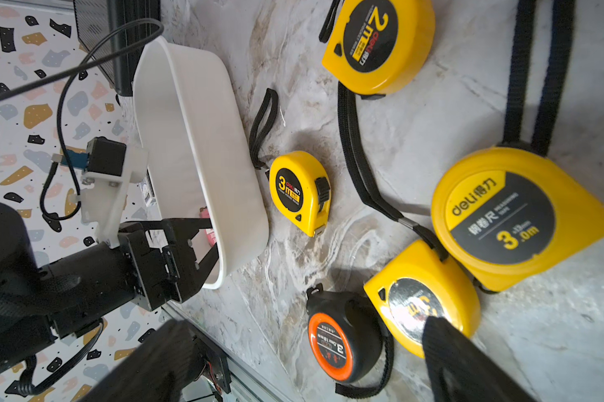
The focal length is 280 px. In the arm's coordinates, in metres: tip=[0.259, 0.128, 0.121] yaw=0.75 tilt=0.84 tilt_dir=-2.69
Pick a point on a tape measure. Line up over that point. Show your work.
Tape measure: pixel (301, 192)
Going straight down, the gripper lands at: (428, 244)
Error right in the picture ≈ -0.094 m
Error up in the picture ≈ 0.009 m
Picture right, in the arm's axes = (cos(yaw), sin(yaw)) = (cos(0.75), sin(0.75)) = (0.732, 0.682)
Picture up, in the arm's axes = (-sin(yaw), cos(yaw)) = (-0.682, 0.732)
Move = error right * picture right + error up * picture up = -0.094 * (0.732, 0.682) + 0.009 * (-0.682, 0.732) = (-0.075, -0.058) m
Goal = tip + move = (0.259, 0.128) + (-0.075, -0.058) = (0.184, 0.070) m
Length of the move = sqrt((-0.075)^2 + (-0.058)^2) = 0.095 m
Lined up before moving (within 0.02 m)? 0.095 >= 0.02, so no
